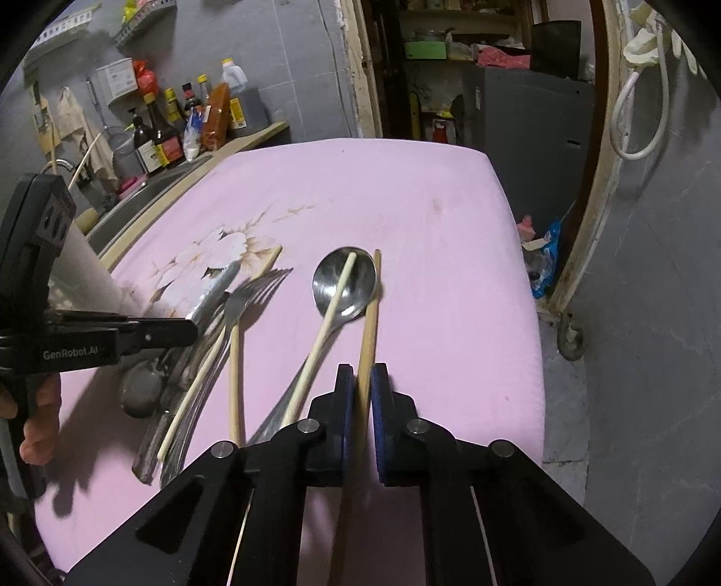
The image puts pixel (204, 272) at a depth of 222 mm.
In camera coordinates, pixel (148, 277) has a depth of 244 mm.
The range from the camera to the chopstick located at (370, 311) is 160 mm.
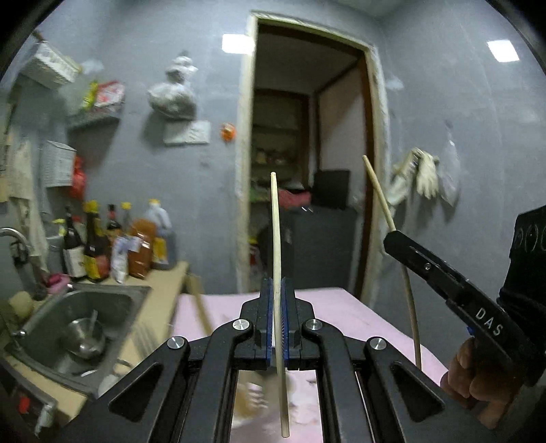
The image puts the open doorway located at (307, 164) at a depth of 2080 mm.
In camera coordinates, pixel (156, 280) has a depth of 596 mm.
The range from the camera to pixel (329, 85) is 1592 mm.
